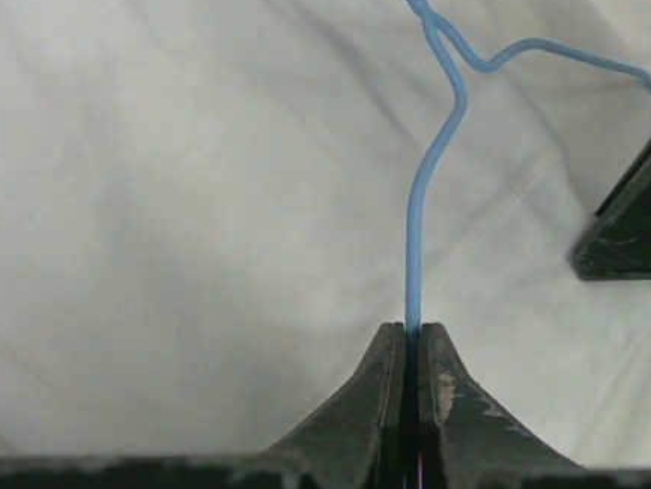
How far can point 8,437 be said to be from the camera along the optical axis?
0.17 meters

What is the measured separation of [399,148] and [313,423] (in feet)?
0.54

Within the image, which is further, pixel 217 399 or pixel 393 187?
pixel 393 187

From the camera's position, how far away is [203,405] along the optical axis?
18.1 centimetres

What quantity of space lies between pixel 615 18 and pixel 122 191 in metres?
0.27

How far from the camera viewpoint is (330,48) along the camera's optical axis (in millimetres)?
254

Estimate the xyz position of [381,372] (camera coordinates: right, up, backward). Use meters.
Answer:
(0.010, -0.021, -0.109)

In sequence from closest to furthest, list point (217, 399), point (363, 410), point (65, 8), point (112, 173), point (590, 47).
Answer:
point (363, 410)
point (217, 399)
point (112, 173)
point (65, 8)
point (590, 47)

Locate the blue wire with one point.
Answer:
[415, 215]

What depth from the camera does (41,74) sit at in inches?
8.44

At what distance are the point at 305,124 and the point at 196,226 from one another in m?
0.06

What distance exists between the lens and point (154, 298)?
0.19 meters

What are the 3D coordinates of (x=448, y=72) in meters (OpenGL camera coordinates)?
(0.051, 0.071, -0.265)

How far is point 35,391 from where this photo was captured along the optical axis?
17.2 cm

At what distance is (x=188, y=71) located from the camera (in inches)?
9.08

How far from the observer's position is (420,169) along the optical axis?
9.33 inches

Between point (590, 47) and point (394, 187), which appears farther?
point (590, 47)

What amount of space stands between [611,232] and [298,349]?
0.11 metres
